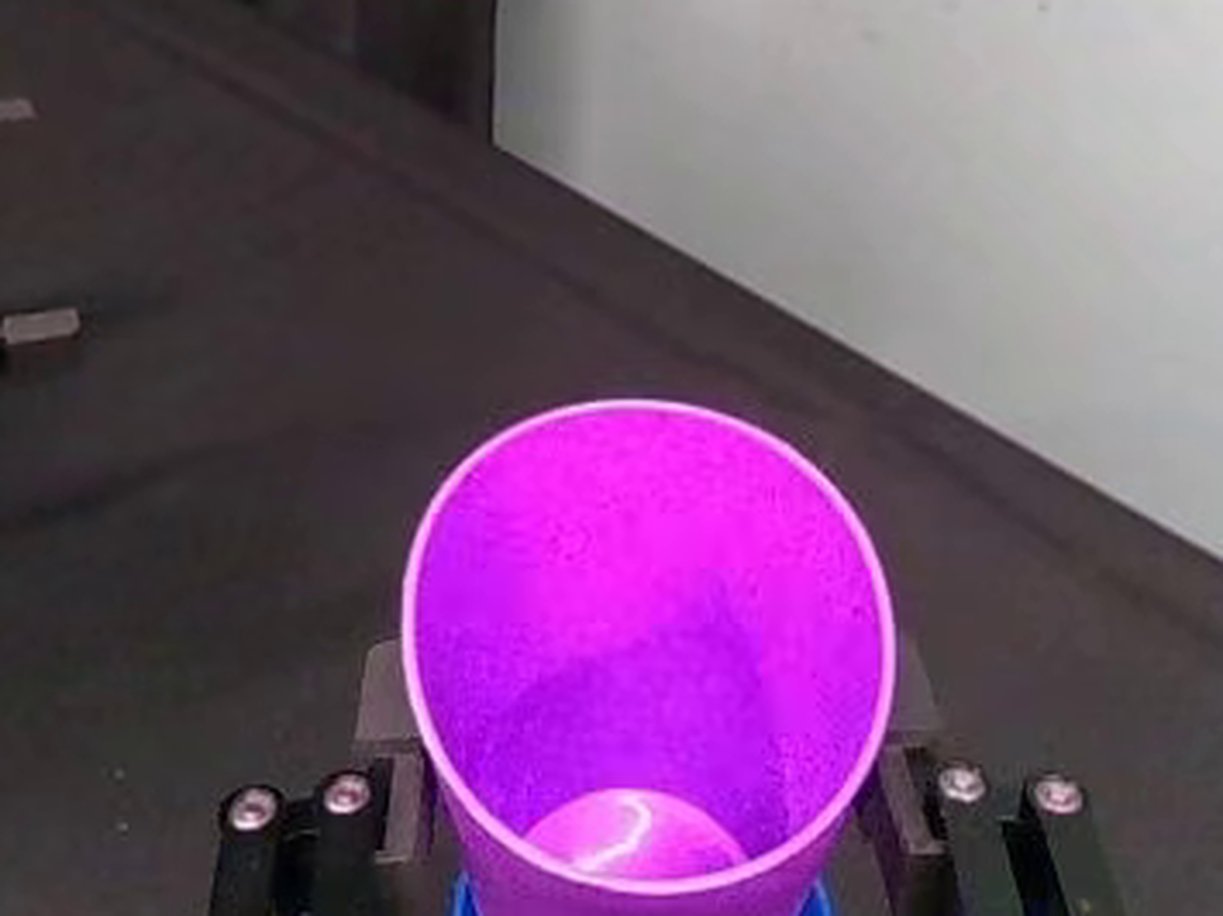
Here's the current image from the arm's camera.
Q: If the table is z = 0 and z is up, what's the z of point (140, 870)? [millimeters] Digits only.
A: 0
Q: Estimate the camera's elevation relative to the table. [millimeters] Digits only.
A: 310
